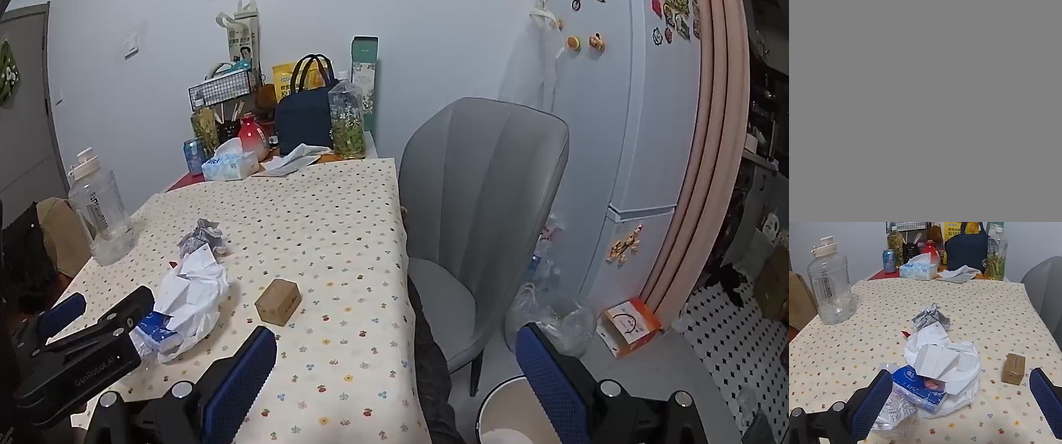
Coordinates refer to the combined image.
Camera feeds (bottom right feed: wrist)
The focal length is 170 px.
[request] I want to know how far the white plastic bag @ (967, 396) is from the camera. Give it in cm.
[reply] Around 20.2cm.
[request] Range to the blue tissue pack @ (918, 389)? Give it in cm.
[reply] Maybe 20.8cm.
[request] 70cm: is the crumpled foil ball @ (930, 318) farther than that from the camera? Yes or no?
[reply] no
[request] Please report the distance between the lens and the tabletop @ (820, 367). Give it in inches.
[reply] 11.7in or so.
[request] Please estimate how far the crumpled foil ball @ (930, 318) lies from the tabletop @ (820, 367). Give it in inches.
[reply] ~9.9in
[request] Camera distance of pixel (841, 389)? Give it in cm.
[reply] It's about 25.8cm away.
